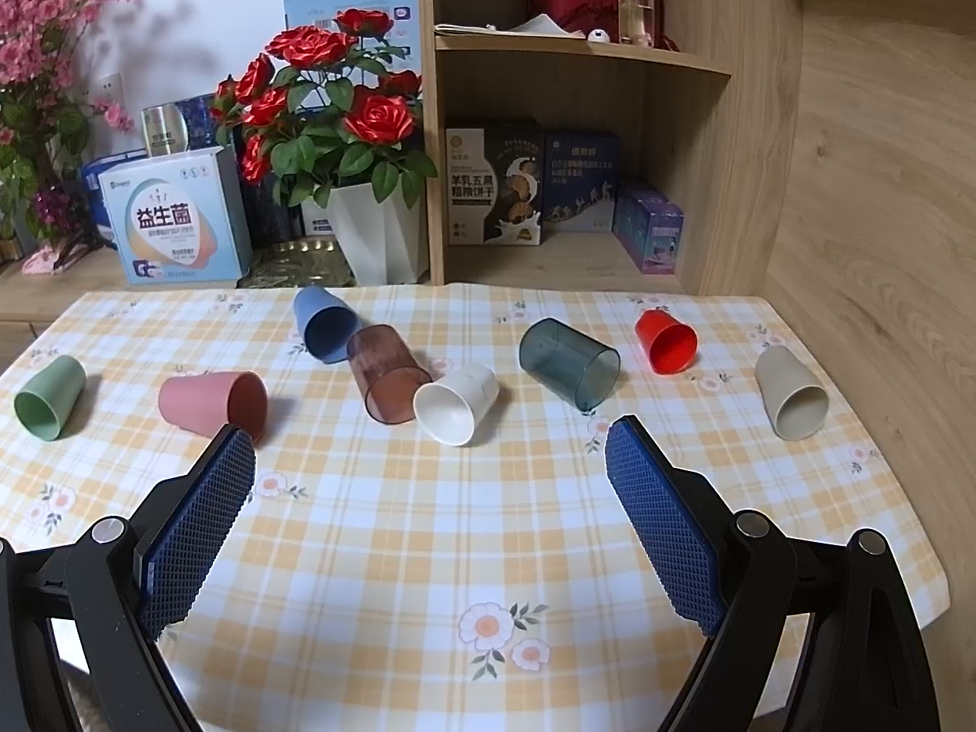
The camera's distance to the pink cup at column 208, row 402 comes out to forty-one centimetres.
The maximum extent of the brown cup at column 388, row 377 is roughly eleven centimetres.
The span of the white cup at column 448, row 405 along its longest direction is eight centimetres.
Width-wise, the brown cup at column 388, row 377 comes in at six centimetres.
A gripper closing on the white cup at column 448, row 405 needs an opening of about six centimetres.
